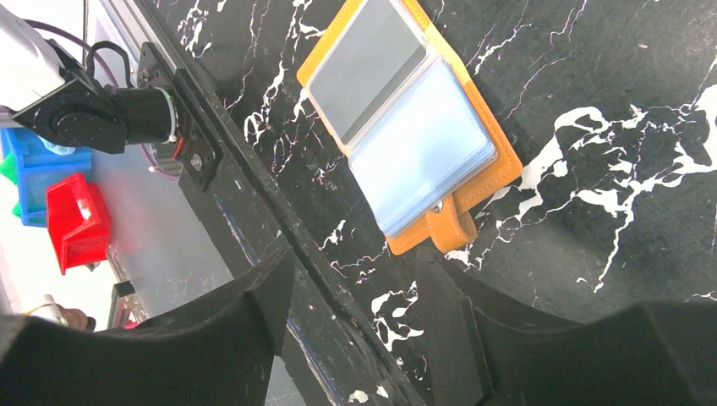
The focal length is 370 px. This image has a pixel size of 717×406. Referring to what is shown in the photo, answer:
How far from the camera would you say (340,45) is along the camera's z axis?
0.24 meters

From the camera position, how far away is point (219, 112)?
0.38 metres

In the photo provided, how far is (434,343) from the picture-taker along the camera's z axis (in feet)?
0.37

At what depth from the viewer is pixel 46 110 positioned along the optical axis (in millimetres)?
322

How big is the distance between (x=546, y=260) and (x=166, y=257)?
21.54 inches

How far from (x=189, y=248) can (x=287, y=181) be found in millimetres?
254

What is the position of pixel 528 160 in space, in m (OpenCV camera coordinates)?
(0.088, -0.024, 0.191)

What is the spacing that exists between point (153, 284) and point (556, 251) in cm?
65.1

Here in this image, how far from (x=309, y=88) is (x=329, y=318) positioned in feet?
0.66

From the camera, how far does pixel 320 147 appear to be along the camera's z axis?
0.29 meters

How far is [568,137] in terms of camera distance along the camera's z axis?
17.7 centimetres

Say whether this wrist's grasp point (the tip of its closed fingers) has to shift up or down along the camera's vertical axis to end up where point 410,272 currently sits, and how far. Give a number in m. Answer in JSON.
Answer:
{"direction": "down", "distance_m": 0.027}

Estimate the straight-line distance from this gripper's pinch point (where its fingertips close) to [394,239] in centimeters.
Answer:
9.4

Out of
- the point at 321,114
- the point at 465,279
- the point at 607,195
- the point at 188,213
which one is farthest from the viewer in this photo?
the point at 188,213

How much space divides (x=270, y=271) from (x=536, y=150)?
148mm

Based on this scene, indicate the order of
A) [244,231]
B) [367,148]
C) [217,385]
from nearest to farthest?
1. [217,385]
2. [367,148]
3. [244,231]

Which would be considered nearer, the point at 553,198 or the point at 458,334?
the point at 458,334

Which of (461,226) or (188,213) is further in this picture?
(188,213)

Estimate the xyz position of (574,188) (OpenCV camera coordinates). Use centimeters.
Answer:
(10.6, -0.9, 17.9)

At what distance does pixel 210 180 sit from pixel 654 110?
1.308 feet

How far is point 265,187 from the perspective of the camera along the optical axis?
0.35 metres

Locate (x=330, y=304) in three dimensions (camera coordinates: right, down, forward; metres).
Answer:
(-0.026, 0.087, 0.330)

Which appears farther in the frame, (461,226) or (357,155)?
(357,155)

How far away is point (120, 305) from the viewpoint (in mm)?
754

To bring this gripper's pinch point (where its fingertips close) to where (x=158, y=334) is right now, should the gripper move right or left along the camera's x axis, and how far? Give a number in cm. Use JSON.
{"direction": "left", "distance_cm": 3.1}

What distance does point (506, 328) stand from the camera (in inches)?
2.37

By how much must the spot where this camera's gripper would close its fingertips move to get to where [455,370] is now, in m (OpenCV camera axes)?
(0.025, 0.020, -0.061)
